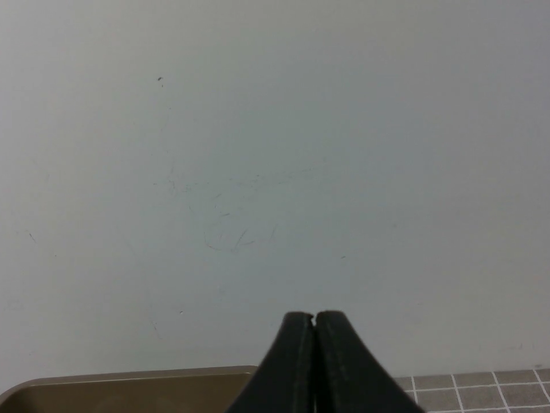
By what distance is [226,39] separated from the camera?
1.801 feet

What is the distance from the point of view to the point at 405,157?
0.567m

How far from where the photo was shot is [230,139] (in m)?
0.584

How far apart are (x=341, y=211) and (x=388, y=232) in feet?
0.195

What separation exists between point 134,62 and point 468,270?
443mm

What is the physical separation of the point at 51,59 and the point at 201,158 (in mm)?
191

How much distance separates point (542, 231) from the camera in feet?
1.887

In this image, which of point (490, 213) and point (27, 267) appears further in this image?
point (27, 267)

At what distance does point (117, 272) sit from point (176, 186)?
0.142m

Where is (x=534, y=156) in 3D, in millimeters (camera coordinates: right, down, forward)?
(279, -53, 550)

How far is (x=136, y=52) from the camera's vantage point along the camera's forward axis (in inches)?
22.30

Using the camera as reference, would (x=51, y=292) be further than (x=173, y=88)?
Yes

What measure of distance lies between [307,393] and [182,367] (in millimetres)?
657

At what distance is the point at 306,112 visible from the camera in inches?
22.18

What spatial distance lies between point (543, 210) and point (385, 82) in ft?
0.747

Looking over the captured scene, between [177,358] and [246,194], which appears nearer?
[246,194]

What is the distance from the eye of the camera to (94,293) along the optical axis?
0.675m

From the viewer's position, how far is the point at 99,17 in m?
0.559

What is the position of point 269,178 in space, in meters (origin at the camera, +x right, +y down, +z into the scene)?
(-0.006, -0.032, 0.595)

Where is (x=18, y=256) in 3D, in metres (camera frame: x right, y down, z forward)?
(-0.322, 0.063, 0.670)

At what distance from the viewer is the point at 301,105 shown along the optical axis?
1.844 ft
